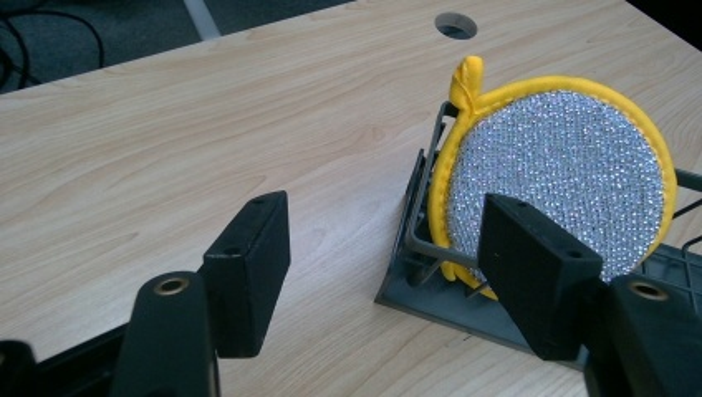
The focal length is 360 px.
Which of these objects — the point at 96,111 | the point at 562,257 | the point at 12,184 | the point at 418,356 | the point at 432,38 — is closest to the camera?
the point at 562,257

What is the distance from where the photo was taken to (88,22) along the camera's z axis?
125.8 centimetres

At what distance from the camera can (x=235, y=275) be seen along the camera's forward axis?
0.070 metres

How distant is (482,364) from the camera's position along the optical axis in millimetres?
233

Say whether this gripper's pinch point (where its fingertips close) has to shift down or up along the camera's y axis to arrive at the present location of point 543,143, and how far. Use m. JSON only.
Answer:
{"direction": "up", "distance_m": 0.034}

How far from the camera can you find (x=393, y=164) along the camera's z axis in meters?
0.306

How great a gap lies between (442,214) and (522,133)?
0.179 ft

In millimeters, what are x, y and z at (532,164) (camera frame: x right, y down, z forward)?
(88, -17, 174)

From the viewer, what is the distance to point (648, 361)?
5.0cm

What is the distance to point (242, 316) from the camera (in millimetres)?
73

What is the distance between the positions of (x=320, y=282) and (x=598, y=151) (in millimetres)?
180

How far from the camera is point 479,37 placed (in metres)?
0.403

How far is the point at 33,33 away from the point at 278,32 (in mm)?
1364

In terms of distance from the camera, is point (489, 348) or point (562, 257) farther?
point (489, 348)

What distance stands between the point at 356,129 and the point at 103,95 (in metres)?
0.225

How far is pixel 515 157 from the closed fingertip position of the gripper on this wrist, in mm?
97

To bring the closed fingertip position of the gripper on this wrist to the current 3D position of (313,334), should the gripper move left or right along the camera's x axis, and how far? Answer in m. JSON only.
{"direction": "left", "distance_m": 0.034}

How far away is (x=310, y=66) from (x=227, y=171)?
0.461 ft

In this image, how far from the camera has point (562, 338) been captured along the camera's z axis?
0.072m

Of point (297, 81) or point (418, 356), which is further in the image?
point (297, 81)

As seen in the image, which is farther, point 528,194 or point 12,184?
point 12,184

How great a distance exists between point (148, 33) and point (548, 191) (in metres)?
1.476

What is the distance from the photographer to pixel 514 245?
0.276 feet

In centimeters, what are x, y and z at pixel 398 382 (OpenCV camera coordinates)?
(2.9, 11.5, 22.3)

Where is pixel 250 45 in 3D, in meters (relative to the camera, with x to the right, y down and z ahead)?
(-0.102, -0.155, 0.362)

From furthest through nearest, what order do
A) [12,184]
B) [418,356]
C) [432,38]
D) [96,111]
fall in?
[432,38] → [96,111] → [12,184] → [418,356]

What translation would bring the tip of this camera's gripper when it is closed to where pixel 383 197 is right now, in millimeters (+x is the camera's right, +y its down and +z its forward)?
(16, -8, 175)
